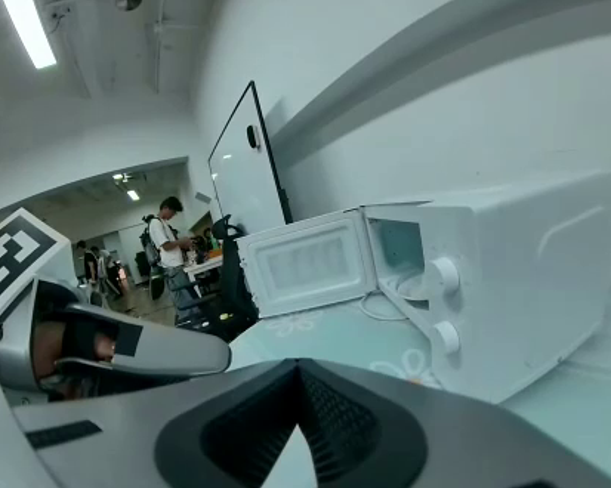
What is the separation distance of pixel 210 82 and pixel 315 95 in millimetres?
1609

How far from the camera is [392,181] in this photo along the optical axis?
0.865 meters

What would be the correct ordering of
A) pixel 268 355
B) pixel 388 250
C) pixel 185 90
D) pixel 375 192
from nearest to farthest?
pixel 268 355 < pixel 388 250 < pixel 375 192 < pixel 185 90

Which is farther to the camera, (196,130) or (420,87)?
(196,130)

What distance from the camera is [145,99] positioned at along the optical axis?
2.221m

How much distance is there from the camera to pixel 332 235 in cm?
60.1

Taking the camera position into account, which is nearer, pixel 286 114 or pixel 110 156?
pixel 286 114

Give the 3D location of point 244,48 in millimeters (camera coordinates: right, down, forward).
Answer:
(-383, -1286, 1161)

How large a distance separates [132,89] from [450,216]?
3653 mm

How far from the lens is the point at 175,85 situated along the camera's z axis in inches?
91.43

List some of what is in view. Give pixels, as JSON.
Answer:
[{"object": "microwave", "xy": [515, 262]}]

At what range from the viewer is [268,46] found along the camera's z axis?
0.979m

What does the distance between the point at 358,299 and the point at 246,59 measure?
1.559m

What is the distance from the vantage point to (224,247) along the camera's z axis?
1686mm

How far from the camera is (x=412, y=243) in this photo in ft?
1.982

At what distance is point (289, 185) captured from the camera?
4.849ft

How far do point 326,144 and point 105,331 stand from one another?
3.845ft

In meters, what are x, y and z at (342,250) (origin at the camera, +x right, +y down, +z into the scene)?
(0.102, 0.018, 0.610)
